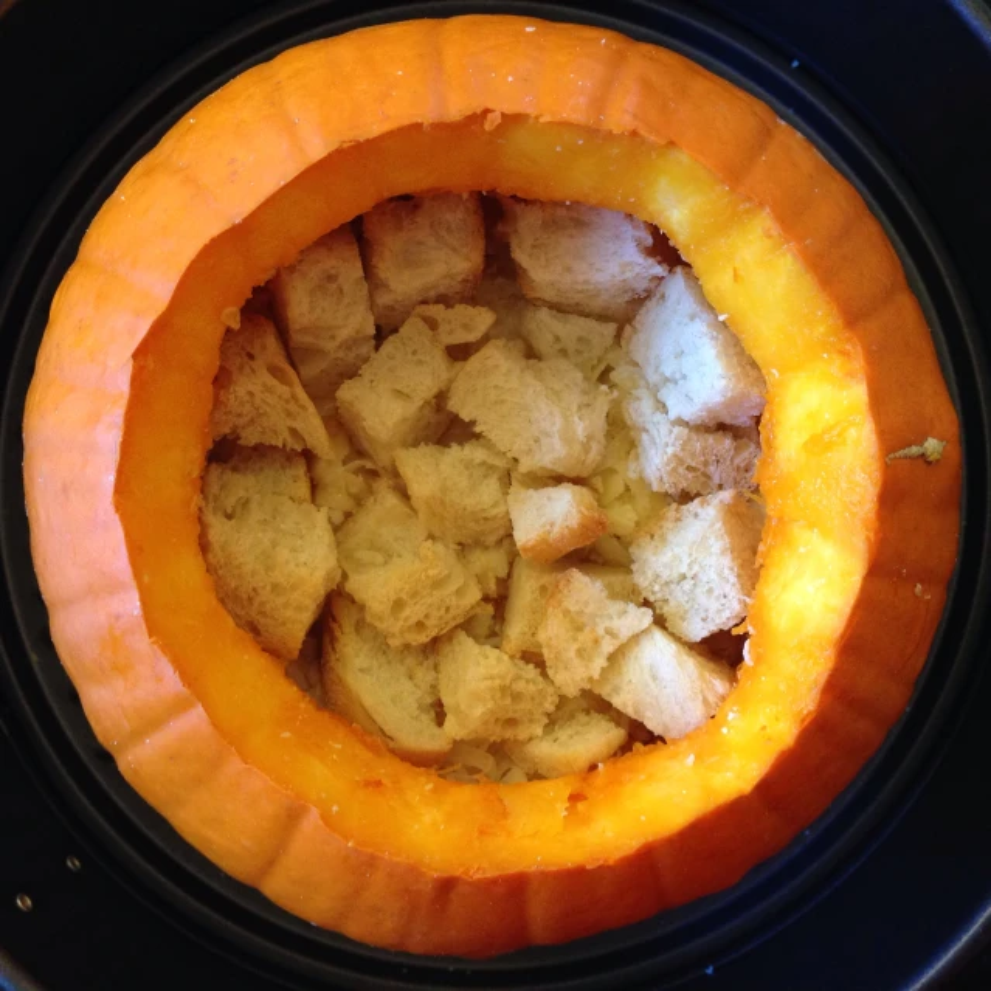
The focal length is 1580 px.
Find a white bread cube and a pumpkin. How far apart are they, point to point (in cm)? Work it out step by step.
White bread cube: pixel (267, 545), depth ≈ 43.2 cm
Pumpkin: pixel (808, 483), depth ≈ 40.9 cm
Offset in the image plane ≈ 14.5 cm
Depth offset = 43.2 − 40.9 = 2.3 cm
Distance = √(offset in the image plane² + depth offset²) = √(14.5² + 2.3²) = 14.7 cm
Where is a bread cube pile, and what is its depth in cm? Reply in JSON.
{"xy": [489, 483], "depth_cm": 46.0}
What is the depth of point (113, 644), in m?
0.40
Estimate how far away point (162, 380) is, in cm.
39.9
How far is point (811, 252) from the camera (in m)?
0.41
